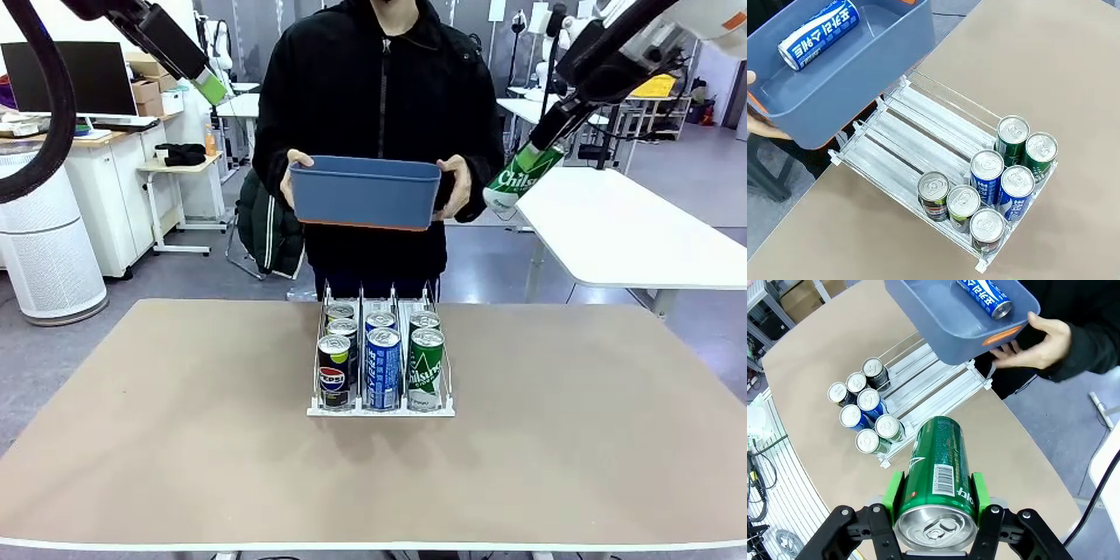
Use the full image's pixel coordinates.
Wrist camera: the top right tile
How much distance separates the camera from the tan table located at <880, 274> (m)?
About 0.64 metres
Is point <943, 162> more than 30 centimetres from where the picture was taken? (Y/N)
Y
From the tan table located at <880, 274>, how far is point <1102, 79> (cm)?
About 63 centimetres
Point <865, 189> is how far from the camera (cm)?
About 71 centimetres
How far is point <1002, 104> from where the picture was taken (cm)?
About 77 centimetres
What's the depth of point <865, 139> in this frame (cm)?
About 76 centimetres
